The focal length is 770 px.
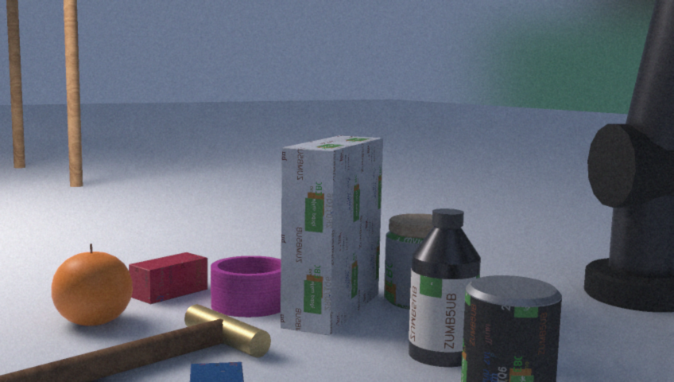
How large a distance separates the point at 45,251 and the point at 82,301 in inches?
15.59

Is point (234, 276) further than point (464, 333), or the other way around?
point (234, 276)

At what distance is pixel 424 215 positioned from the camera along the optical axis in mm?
943

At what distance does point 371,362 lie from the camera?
73.5 cm

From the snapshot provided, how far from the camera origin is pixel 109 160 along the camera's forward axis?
221.6 centimetres

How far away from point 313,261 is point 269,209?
715 mm

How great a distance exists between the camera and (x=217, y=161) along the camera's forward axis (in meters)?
2.249

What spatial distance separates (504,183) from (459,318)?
49.06 inches

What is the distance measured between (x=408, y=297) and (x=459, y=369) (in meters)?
0.178

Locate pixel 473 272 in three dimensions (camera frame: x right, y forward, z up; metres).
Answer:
(0.128, 0.722, -0.076)

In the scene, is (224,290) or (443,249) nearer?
(443,249)

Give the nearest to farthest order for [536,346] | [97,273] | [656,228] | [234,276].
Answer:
1. [536,346]
2. [97,273]
3. [234,276]
4. [656,228]

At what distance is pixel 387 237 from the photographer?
91.0cm

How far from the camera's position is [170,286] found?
0.917 metres

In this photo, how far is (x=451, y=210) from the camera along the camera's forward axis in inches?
29.22

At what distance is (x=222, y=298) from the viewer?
0.865 m

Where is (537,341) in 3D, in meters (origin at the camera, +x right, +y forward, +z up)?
(0.150, 0.576, -0.113)

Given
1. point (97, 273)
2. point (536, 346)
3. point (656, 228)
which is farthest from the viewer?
point (656, 228)

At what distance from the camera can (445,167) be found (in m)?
2.211

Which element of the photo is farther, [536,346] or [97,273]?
[97,273]

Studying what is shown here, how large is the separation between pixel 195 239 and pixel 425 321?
1.971 ft

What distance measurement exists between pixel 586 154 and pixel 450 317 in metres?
2.067

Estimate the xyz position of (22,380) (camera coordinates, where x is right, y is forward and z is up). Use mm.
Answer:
(-255, 626, -154)
